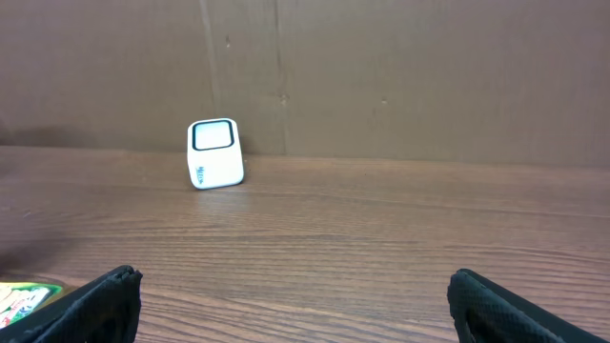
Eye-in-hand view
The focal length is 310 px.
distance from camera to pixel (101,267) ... 14.6 in
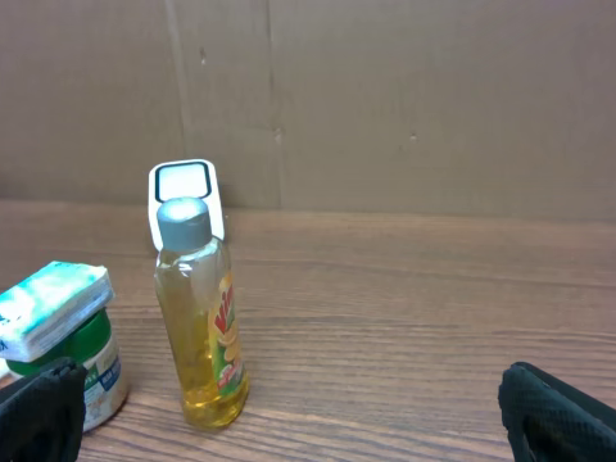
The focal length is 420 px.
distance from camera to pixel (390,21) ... 20.3 in
